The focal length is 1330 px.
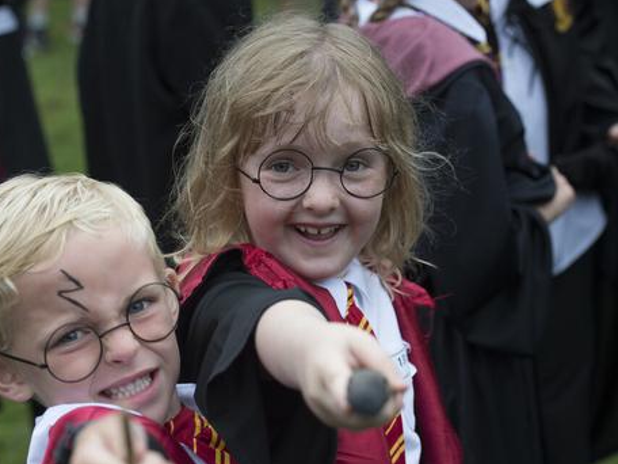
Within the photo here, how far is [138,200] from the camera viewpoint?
400 cm

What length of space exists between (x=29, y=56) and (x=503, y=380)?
9.39 metres

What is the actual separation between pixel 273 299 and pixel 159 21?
2459 millimetres

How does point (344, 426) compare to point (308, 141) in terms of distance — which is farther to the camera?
point (308, 141)

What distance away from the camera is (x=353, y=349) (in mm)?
1315

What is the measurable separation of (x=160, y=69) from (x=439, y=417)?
81.6 inches

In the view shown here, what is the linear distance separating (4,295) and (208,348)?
27 centimetres

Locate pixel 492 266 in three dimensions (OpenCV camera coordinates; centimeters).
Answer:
(38, 7, 274)

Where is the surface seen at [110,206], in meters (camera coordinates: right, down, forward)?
(-0.26, -0.03, 1.75)

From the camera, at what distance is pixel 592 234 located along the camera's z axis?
341cm

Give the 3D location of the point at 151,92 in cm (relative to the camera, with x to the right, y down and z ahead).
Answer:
(-47, -41, 395)

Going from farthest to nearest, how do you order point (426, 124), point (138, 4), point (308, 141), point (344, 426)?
point (138, 4), point (426, 124), point (308, 141), point (344, 426)

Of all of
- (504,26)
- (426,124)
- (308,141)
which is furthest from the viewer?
(504,26)

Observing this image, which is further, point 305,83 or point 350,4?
point 350,4

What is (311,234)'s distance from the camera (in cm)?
195

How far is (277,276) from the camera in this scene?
1875 millimetres

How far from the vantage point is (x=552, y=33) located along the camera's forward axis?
10.7 feet

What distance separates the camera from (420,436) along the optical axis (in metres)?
2.14

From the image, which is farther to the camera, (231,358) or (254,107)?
(254,107)

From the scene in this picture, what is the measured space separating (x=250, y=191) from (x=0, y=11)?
2.77 m

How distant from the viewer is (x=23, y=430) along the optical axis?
516cm

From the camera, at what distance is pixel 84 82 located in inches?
165

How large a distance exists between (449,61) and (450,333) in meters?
0.60
